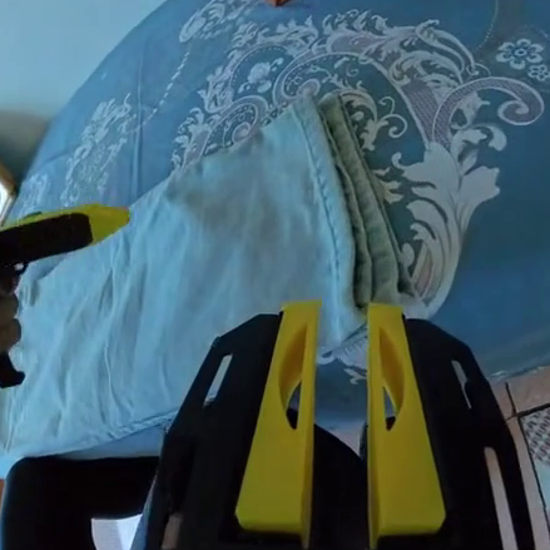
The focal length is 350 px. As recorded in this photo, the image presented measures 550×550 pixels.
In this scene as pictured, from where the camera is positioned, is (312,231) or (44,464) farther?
(44,464)

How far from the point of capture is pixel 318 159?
1.460 ft

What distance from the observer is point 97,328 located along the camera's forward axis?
669 mm

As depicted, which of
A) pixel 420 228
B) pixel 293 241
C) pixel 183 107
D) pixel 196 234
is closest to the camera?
pixel 420 228

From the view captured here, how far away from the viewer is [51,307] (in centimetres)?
84.3

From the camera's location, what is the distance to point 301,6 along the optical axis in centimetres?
63.5

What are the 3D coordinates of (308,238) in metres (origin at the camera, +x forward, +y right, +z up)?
(0.420, 0.039, 0.044)

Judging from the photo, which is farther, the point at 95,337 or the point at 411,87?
the point at 95,337

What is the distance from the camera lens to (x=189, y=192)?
593 millimetres

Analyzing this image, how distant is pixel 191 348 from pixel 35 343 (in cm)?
68.2

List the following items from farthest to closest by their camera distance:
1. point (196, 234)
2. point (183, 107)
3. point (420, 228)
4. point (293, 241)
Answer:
point (183, 107) > point (196, 234) > point (293, 241) > point (420, 228)

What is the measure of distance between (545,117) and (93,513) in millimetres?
1275

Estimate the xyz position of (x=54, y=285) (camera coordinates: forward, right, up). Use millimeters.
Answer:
(865, -594, -11)

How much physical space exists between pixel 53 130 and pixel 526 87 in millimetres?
1912

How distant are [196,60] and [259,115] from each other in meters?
0.402

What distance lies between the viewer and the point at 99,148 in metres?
1.017

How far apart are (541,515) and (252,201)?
1244 millimetres

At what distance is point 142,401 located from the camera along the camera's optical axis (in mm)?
549

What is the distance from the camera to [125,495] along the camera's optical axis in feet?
2.967

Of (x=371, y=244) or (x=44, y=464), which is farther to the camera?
(x=44, y=464)

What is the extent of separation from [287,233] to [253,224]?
62 millimetres

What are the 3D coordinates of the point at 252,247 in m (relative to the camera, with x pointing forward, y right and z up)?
(0.476, -0.031, 0.037)

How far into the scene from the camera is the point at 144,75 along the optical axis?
0.994m
